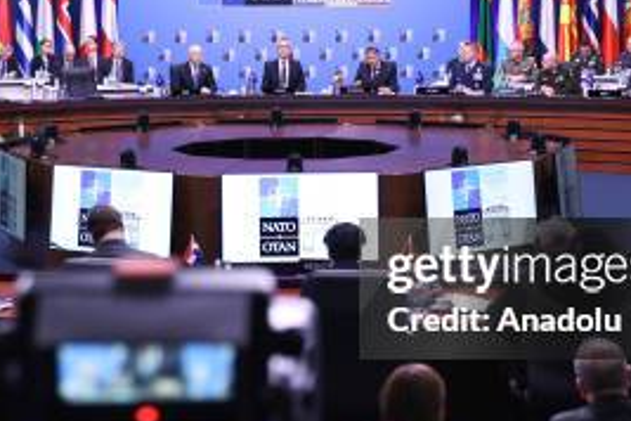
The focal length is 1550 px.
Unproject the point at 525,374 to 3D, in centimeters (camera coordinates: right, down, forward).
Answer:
(90, 70, 674)

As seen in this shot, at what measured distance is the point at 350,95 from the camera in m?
15.4

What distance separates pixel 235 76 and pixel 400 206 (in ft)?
30.7

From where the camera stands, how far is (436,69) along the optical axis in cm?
1875

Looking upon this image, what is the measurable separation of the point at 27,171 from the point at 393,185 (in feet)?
8.55

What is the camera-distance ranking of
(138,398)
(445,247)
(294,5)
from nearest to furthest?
(138,398), (445,247), (294,5)

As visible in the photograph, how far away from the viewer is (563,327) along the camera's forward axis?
668cm

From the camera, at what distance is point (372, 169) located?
32.1 feet

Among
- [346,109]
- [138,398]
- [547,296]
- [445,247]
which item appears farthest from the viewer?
[346,109]

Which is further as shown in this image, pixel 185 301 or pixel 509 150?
pixel 509 150

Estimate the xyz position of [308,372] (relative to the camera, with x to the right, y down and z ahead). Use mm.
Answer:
(-7, 144, 1394)

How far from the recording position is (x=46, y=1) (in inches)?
763

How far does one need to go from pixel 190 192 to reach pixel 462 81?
7.02m

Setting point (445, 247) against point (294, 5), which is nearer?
point (445, 247)

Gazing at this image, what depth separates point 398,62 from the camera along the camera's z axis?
736 inches

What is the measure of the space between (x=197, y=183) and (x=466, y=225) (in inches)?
68.9

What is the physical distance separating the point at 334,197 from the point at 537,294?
270 cm

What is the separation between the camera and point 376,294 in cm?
652

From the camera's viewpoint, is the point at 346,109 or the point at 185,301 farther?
the point at 346,109

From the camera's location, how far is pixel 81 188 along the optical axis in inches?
387

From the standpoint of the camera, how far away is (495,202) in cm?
996

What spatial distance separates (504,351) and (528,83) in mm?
9607

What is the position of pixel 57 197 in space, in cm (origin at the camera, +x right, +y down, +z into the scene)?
(-167, -8, 1002)
